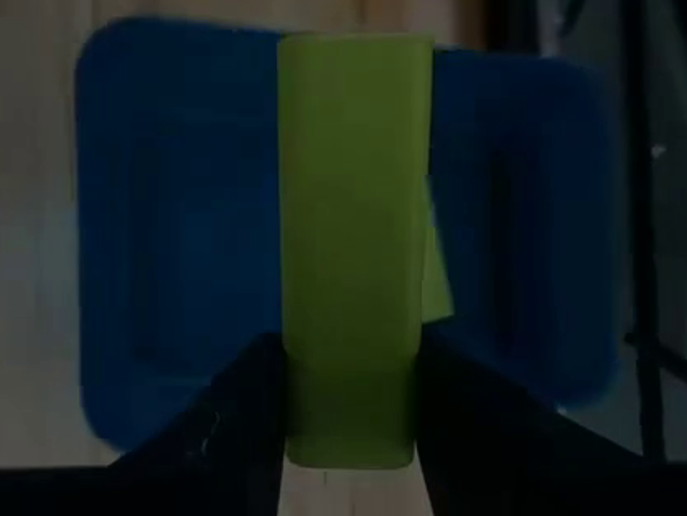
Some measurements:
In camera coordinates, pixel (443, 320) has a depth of 25.3 centimeters.
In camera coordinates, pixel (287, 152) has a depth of 9.5 centimeters.
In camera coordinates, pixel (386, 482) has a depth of 24.6 centimeters.
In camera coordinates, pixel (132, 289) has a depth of 20.6 centimeters.
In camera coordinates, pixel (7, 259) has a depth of 19.2 centimeters.
